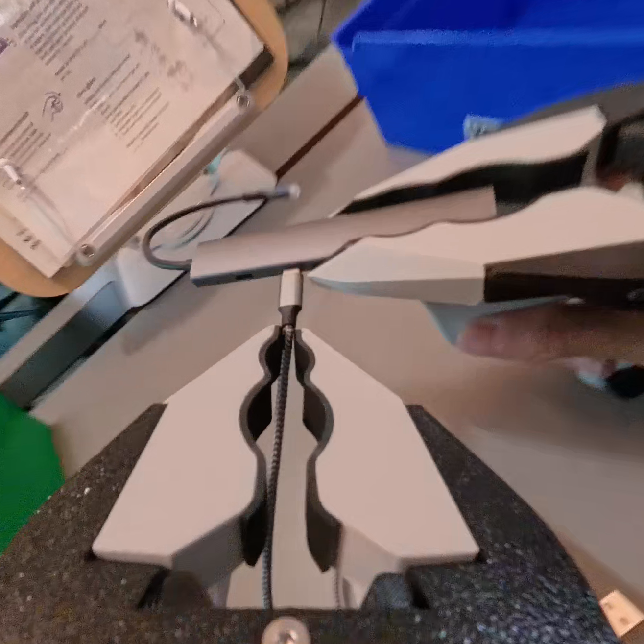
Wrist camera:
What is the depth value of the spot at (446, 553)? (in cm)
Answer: About 6.2 cm.
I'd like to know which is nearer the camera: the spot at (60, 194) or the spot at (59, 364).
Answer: The spot at (60, 194).
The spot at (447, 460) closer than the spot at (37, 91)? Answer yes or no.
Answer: Yes.
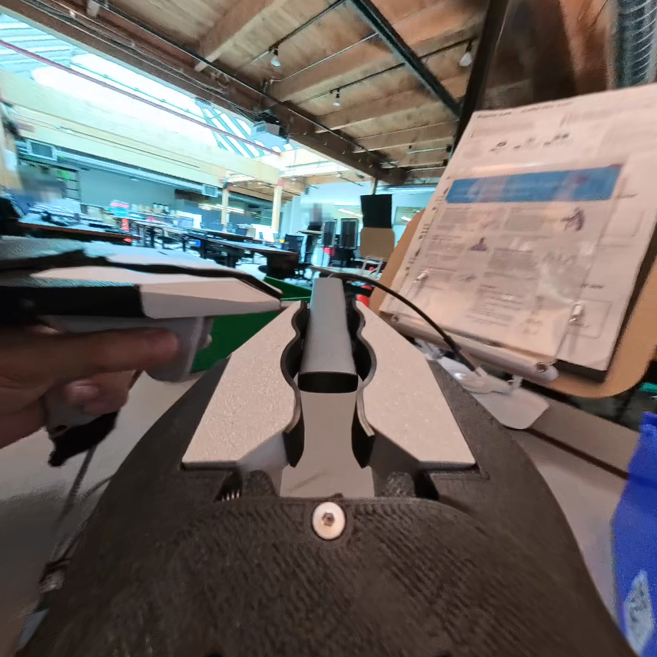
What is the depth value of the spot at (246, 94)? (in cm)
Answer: About 483.8 cm.
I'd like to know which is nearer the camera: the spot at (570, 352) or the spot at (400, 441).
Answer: The spot at (400, 441).
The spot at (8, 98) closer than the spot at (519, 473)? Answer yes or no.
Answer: No.
